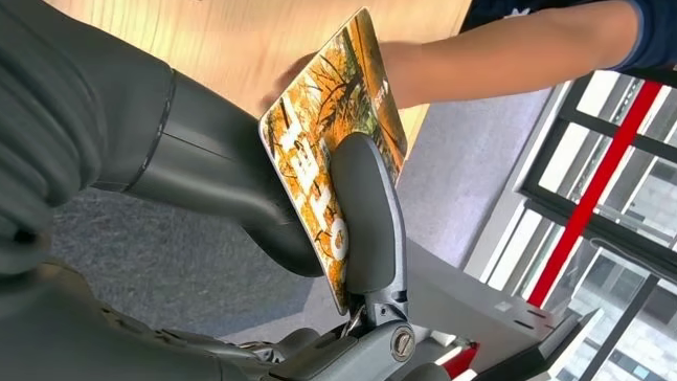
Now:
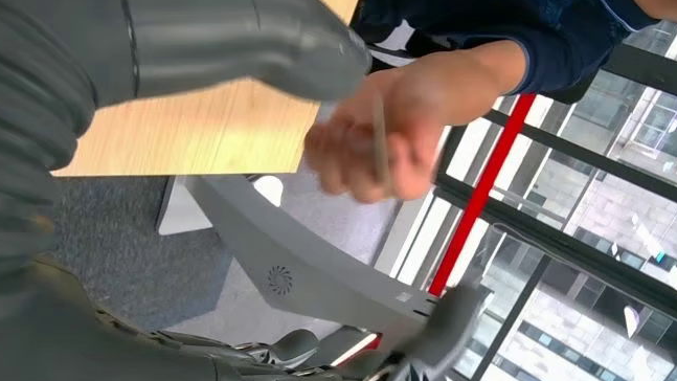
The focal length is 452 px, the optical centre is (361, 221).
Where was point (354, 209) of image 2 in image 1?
[440, 218]
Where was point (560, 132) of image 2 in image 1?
[667, 141]
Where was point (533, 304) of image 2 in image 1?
[628, 332]
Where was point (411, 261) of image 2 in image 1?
[492, 277]
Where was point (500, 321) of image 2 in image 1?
[595, 348]
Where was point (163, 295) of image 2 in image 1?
[253, 293]
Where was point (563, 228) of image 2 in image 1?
[671, 247]
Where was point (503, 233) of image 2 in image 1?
[599, 251]
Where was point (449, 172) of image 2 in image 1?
[541, 182]
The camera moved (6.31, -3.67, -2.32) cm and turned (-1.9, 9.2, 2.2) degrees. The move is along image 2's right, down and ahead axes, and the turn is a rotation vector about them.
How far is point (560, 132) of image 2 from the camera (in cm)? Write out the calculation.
Same point in image 1: (667, 141)
Lens distortion: small
Corrected for the turn = (667, 141) rotated by (1.9, -9.2, -2.2) degrees = (569, 124)
Parallax in x = 569 − 560 = 9 px, too small to triangulate
Depth ≈ 336.6 cm
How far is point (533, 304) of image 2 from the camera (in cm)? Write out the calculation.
Same point in image 1: (628, 332)
Lens distortion: small
Corrected for the turn = (628, 332) rotated by (1.9, -9.2, -2.2) degrees = (540, 300)
Parallax in x = 540 − 533 = 7 px, too small to triangulate
Depth ≈ 375.2 cm
